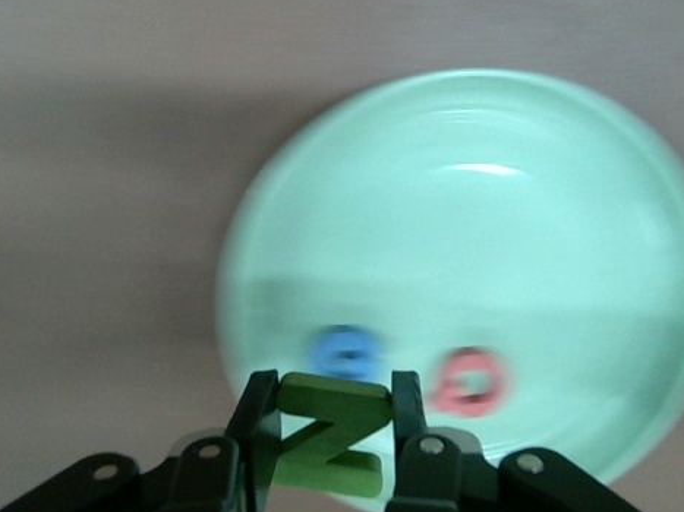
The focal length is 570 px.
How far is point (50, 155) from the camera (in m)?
0.244
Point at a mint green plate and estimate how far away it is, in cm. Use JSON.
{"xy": [514, 223], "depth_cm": 24.5}
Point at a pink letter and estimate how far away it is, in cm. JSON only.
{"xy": [466, 379], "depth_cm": 25.5}
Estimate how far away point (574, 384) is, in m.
0.258
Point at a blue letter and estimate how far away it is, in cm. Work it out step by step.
Pixel: (344, 353)
Endpoints: (313, 347), (380, 357)
Span in pixels = √((380 − 313)² + (357 − 347)²) = 68 px
True span ≈ 3.0 cm
Depth = focal length × true span / span in pixels = 570 × 3.0 / 68 = 25.1 cm
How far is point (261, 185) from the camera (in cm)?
24.7
